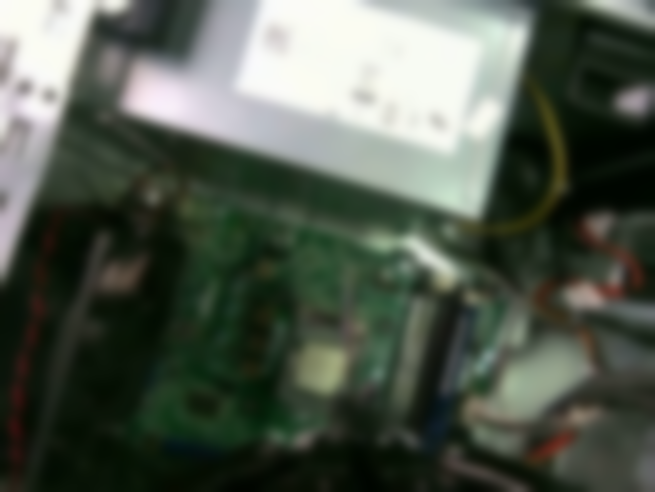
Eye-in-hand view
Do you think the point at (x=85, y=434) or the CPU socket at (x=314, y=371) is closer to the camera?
The point at (x=85, y=434)

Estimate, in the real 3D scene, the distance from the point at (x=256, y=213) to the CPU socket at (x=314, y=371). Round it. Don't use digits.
Twelve centimetres

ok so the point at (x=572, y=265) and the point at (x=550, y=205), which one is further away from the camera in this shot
The point at (x=572, y=265)

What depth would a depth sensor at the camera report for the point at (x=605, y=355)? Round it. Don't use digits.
Twenty-five centimetres

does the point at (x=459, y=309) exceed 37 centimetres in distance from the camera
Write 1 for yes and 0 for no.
0

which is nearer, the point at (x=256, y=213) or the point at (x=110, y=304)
The point at (x=110, y=304)

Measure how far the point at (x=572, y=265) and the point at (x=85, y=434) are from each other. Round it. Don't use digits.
Thirty-two centimetres

